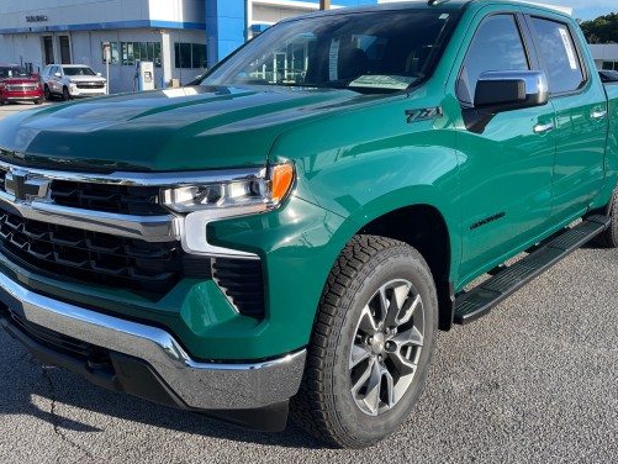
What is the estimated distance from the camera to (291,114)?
250 cm

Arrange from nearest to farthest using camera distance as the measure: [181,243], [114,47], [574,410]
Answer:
[181,243] < [574,410] < [114,47]

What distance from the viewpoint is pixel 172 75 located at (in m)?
34.5

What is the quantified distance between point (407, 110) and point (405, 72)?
0.54 metres

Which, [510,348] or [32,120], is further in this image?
[510,348]

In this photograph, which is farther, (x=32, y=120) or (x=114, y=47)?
(x=114, y=47)

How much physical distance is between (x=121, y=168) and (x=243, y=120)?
0.50 metres

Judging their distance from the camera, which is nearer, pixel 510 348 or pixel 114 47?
pixel 510 348

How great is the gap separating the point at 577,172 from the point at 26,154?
3.47 m

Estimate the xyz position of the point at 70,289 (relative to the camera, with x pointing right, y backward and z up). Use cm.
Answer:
(-92, -244, -22)

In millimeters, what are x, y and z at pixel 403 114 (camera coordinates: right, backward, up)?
(417, -2706, 517)

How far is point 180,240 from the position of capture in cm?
216

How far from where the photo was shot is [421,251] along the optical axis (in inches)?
123

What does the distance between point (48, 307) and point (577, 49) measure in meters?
4.05

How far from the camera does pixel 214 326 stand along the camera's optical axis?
85.8 inches

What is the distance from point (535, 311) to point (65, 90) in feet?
90.9

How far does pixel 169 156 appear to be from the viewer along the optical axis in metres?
2.17

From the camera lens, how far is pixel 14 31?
152ft

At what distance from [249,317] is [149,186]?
1.89ft

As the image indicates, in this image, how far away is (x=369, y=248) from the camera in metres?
2.55

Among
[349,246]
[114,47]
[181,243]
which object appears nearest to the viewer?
[181,243]

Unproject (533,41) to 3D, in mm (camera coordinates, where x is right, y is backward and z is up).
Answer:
(1441, -3931, 1223)

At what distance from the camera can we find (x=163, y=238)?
2162 millimetres
